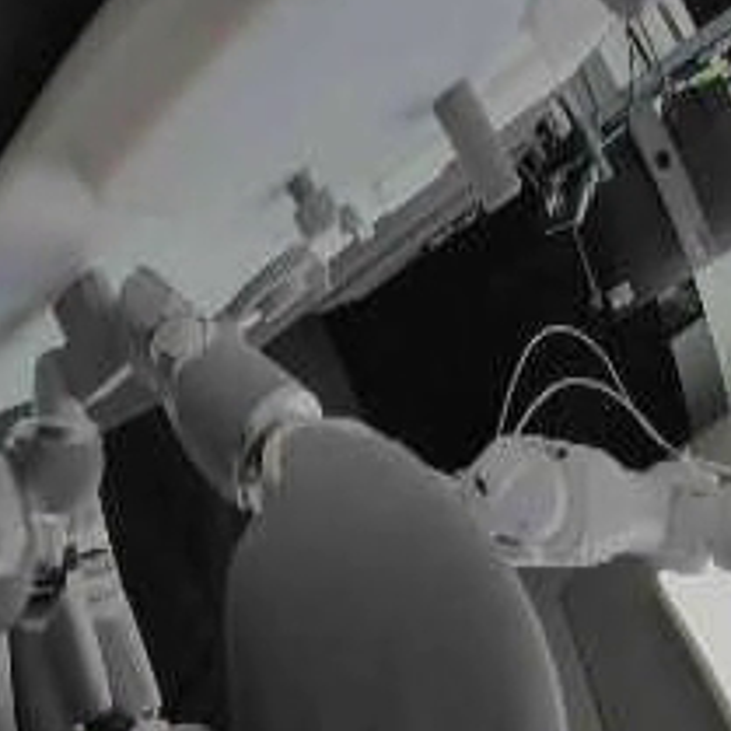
(1) Let me know the depth of the point at (x=75, y=152). Report lengths in m. Reply in plain English.
Solution: The point at (x=75, y=152) lies at roughly 0.065 m from the camera.
(2) Estimate how far from the lens the board at (x=292, y=22) is. Report lengths in m. Reply in plain English.
Solution: The estimated depth of the board at (x=292, y=22) from the camera is 0.070 m.
(3) Which is the more distant of the point at (x=57, y=26) and the point at (x=466, y=124)? Reply in plain English.
Solution: Depth comparison of the point at (x=57, y=26) and the point at (x=466, y=124): the farther is the point at (x=466, y=124).
(4) What depth would a depth sensor at the camera report for the point at (x=22, y=92), in m? Reply in plain English.
Solution: The estimated depth of the point at (x=22, y=92) from the camera is 0.061 m.
(5) From this vantage point, how far off is the point at (x=204, y=148), in m? Reply in plain English.
Solution: From the lens, the point at (x=204, y=148) is about 0.083 m away.
(6) how far is it the point at (x=204, y=148) to the board at (x=292, y=22)
Report lengths in m. Reply in plain English.
Solution: The direct distance between the point at (x=204, y=148) and the board at (x=292, y=22) works out to 0.026 m.
